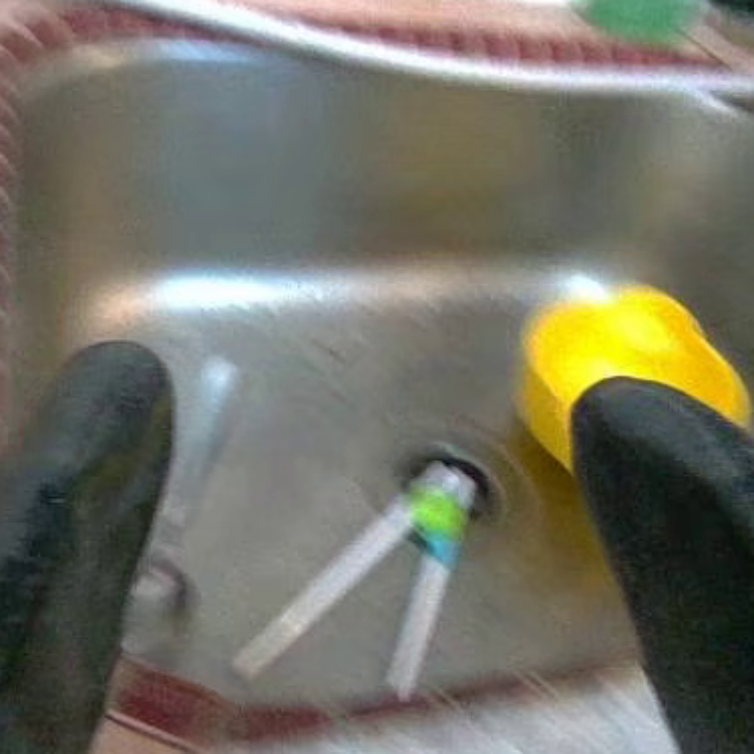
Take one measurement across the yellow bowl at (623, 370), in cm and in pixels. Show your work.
Actual span ≈ 10.5 cm
Endpoints: (520, 397), (711, 347)
Apparent span = √((711 − 520)² + (397 − 347)²) = 197 px
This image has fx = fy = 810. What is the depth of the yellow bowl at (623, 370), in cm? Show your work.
Distance = focal length × actual span / apparent span = 810 × 10.5 / 197 = 43.2 cm
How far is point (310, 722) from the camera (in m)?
0.121
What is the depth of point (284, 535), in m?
0.364
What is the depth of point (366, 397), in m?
0.434
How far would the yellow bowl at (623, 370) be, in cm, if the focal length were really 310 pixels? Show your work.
Distance = focal length × actual span / apparent span = 310 × 10.5 / 197 = 16.5 cm
